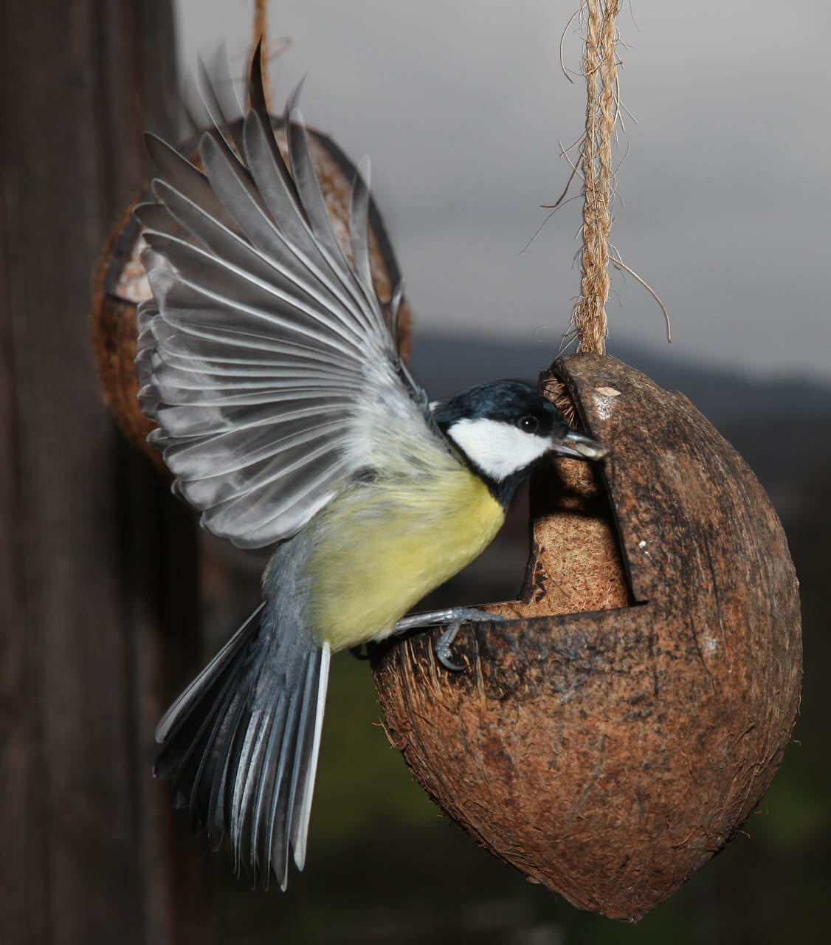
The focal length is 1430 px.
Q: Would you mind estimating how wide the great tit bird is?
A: 0.096 meters.
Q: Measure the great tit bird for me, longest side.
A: 0.179 meters.
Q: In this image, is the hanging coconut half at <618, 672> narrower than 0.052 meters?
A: No.
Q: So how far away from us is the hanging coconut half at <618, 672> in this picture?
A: 0.292 meters.
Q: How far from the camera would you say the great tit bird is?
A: 0.316 meters.
